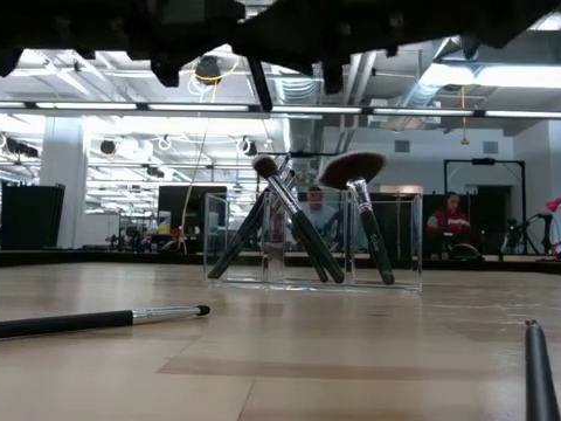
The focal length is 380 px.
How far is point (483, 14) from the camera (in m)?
0.30
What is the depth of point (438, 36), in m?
0.32
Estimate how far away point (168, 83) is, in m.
0.41
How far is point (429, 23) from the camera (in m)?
0.30
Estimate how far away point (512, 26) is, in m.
0.32
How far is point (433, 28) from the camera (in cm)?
30.8
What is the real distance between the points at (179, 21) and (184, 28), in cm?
1.1
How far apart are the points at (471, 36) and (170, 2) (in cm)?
24.3
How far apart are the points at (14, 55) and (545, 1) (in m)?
0.47
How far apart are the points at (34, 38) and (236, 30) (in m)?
0.16
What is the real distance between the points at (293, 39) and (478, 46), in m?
0.15
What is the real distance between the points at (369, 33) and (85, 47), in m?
0.24
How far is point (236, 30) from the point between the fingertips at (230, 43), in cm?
1.5
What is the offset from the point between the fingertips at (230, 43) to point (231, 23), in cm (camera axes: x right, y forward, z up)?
0.1, 0.1, 1.8
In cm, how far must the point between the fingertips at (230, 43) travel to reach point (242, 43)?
2.0
